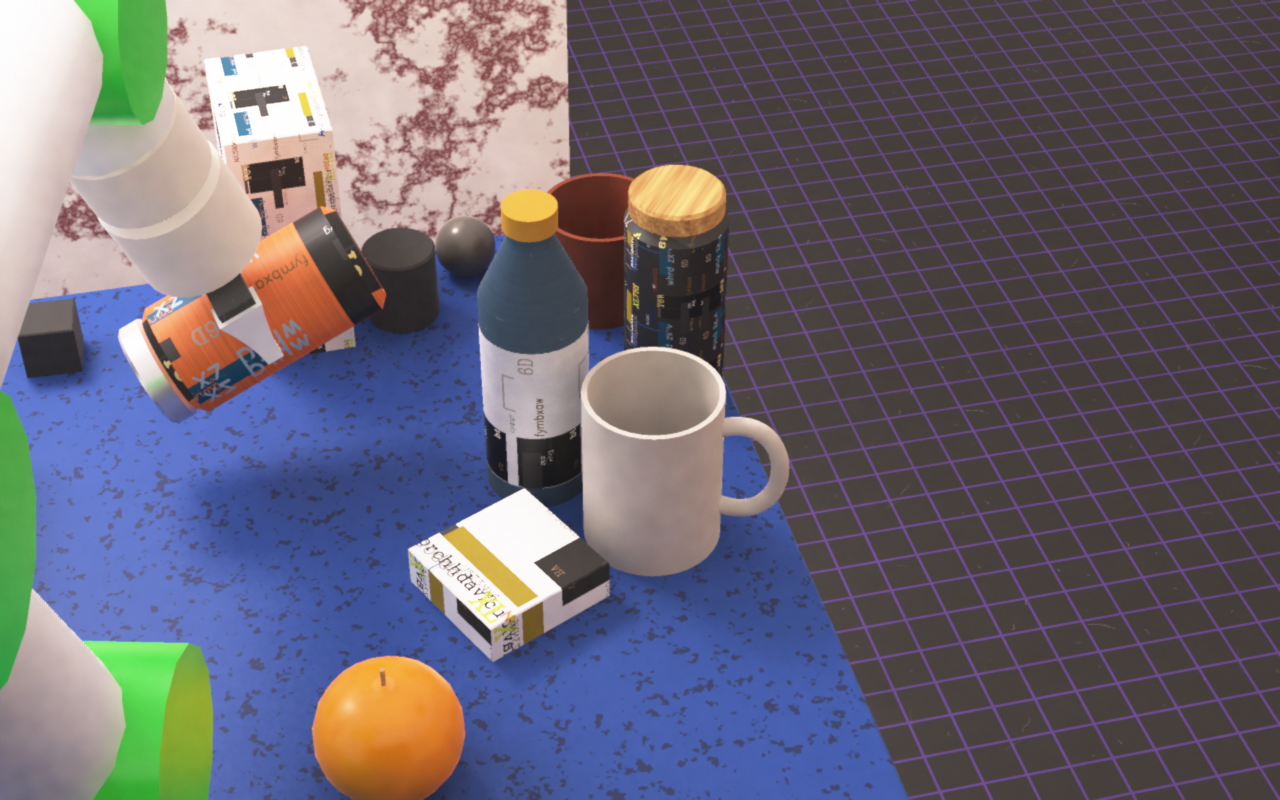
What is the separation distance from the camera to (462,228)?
130.8 centimetres

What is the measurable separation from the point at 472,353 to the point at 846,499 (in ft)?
2.875

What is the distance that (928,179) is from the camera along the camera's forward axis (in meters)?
2.530

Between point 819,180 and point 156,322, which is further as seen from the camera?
point 819,180

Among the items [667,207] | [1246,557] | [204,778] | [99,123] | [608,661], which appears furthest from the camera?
[1246,557]

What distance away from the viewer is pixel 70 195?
1648 millimetres

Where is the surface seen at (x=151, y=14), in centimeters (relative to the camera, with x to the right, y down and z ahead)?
(-23.0, -18.1, 95.3)

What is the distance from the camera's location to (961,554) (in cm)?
201.6

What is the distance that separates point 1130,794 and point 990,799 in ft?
0.408

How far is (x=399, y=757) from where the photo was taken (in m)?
0.954

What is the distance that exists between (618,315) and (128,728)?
1.916 ft

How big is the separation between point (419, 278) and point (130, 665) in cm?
52.3

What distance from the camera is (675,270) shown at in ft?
3.805

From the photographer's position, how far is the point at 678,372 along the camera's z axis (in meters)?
1.119

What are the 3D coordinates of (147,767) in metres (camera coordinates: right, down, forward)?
(-0.183, 0.137, 0.752)

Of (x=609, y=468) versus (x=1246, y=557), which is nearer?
(x=609, y=468)

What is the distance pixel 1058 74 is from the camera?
2.727 m
